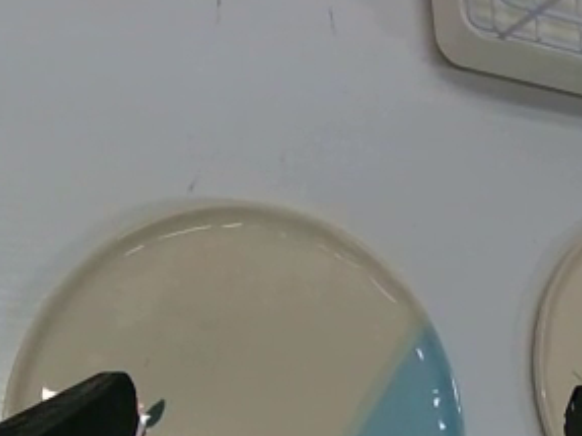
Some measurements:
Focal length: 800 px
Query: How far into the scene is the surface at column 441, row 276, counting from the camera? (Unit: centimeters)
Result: 41.8 cm
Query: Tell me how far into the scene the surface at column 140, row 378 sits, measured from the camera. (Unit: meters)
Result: 0.345 m
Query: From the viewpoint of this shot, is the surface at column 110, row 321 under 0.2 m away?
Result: no
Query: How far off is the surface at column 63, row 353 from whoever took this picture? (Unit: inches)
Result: 13.4 in
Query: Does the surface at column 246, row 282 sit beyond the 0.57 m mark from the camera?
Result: no
